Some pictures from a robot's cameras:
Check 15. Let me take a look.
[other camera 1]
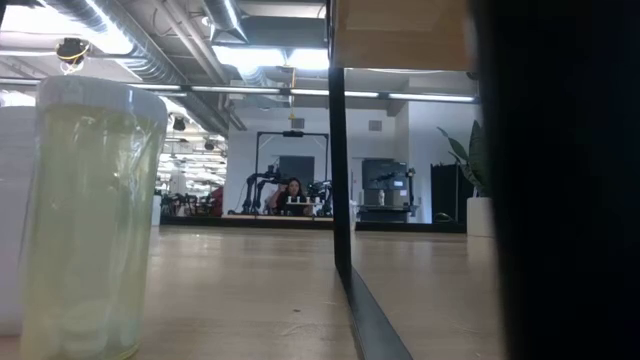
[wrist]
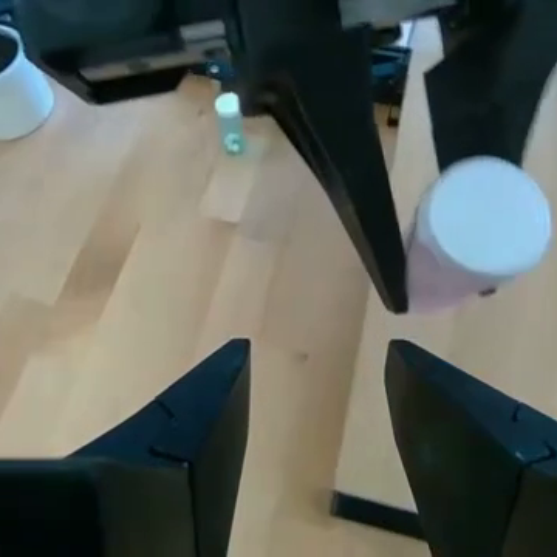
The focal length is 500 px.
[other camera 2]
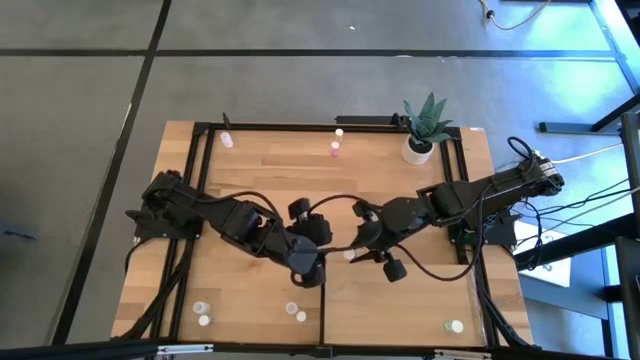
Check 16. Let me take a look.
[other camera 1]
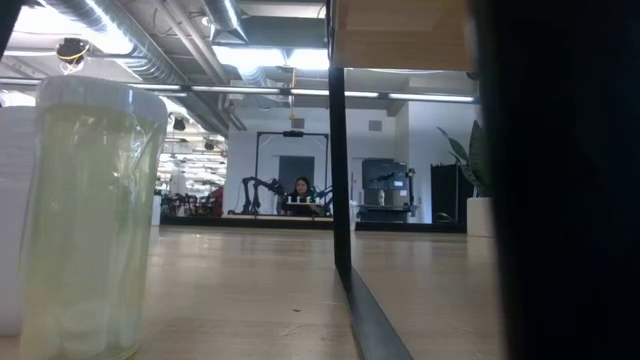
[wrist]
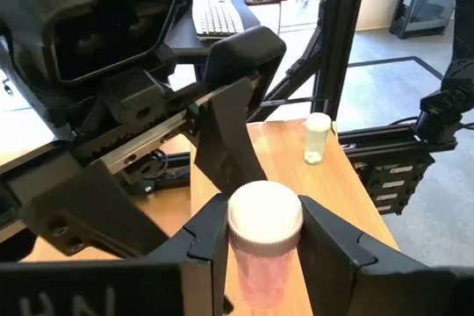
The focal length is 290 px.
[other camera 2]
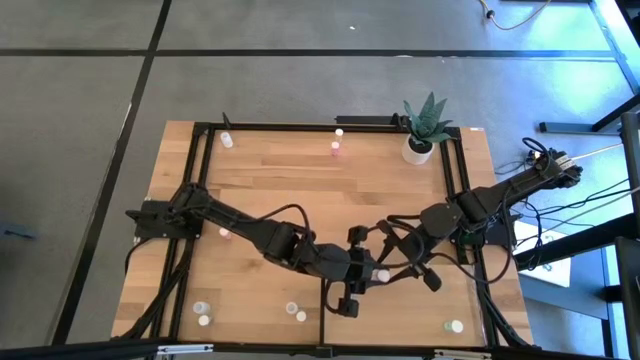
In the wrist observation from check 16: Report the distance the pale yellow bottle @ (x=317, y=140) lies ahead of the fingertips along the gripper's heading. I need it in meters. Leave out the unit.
0.219
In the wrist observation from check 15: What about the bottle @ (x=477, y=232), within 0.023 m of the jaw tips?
No
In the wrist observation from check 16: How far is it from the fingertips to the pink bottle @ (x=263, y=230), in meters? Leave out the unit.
0.018
